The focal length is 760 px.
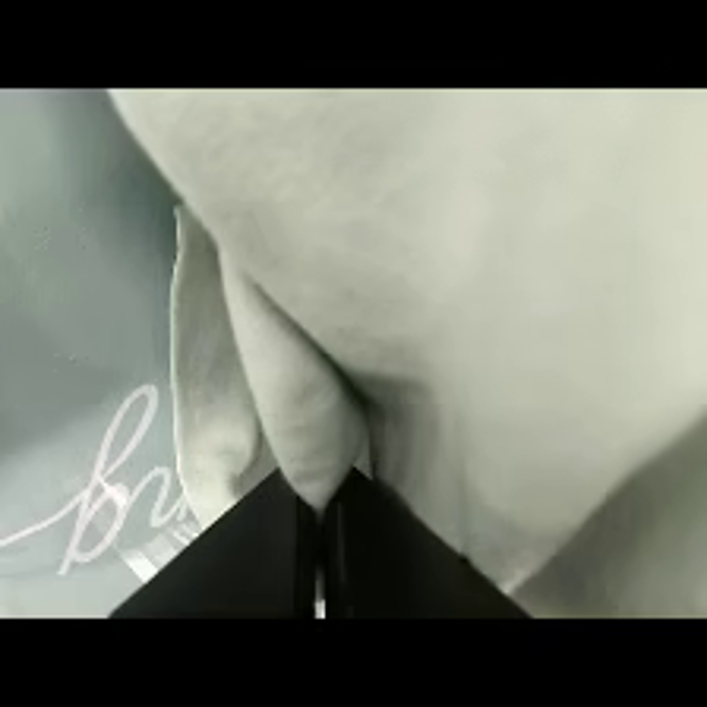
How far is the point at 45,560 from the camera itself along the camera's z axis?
16.0 centimetres

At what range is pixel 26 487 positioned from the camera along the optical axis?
0.154m

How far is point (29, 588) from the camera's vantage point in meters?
0.160
